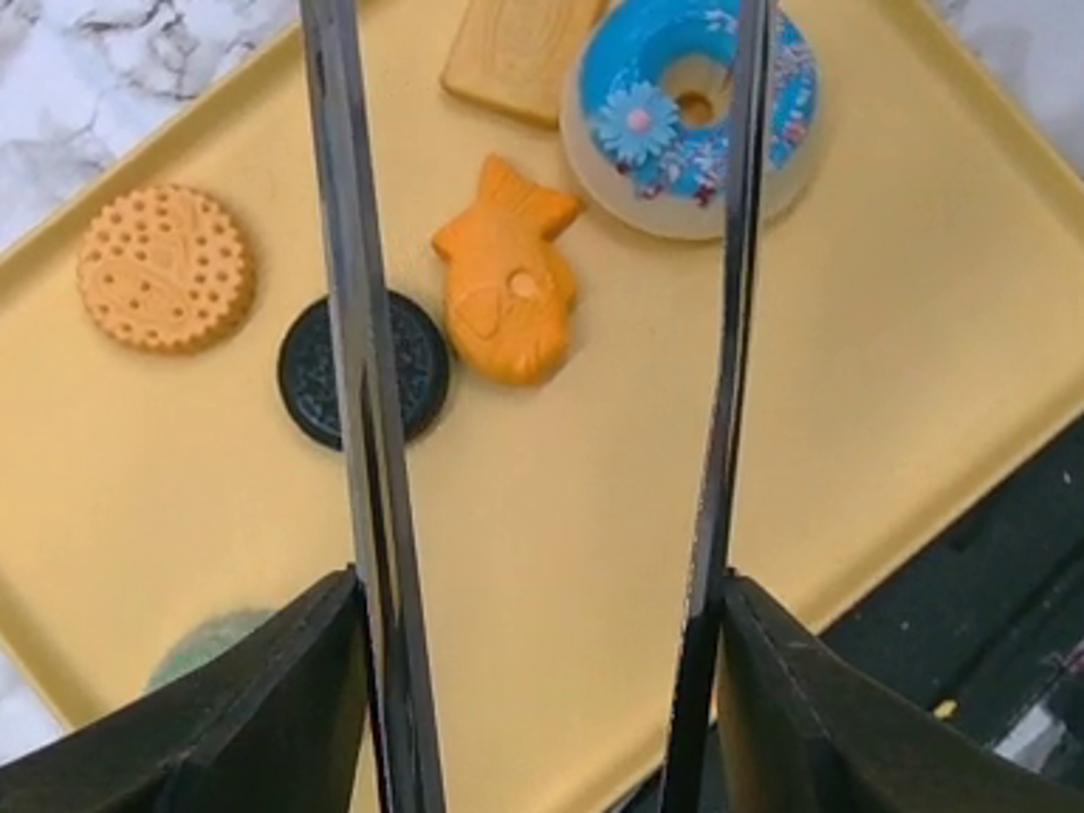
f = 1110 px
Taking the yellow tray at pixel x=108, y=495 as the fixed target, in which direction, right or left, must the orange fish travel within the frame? left
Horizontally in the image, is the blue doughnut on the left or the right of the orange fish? right
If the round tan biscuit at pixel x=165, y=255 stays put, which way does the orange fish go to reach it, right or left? left
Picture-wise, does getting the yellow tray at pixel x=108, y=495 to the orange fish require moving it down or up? up
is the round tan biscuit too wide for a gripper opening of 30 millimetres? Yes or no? yes
